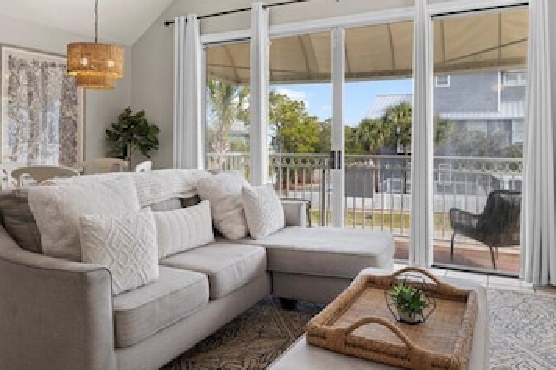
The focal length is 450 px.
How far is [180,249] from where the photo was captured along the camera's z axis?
2819 mm

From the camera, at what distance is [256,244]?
3028 millimetres

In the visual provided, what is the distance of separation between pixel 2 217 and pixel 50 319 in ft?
2.30

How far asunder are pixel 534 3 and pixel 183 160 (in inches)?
151

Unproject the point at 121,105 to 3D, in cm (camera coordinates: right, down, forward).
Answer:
(-195, -102, 561)

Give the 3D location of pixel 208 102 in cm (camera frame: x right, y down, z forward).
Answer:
(-81, -100, 526)

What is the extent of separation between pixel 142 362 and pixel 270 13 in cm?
366

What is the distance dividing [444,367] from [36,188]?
1.93 meters

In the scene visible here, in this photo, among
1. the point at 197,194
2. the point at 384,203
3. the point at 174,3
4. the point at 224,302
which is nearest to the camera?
the point at 224,302

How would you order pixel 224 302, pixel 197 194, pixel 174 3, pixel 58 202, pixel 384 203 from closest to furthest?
pixel 58 202 → pixel 224 302 → pixel 197 194 → pixel 384 203 → pixel 174 3

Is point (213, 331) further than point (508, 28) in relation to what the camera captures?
No

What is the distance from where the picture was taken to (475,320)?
5.84 ft

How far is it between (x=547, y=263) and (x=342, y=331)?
2.62m

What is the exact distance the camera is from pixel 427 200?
3.82 m

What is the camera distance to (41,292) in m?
1.91

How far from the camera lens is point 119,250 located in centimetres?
210

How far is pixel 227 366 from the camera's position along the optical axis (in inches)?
93.5

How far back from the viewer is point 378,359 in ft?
4.99

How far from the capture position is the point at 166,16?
5352 mm

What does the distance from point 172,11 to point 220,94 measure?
4.00 feet

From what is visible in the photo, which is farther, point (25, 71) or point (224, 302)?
point (25, 71)

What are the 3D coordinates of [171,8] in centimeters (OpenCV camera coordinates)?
(-130, -216, 530)

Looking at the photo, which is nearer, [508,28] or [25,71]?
[508,28]
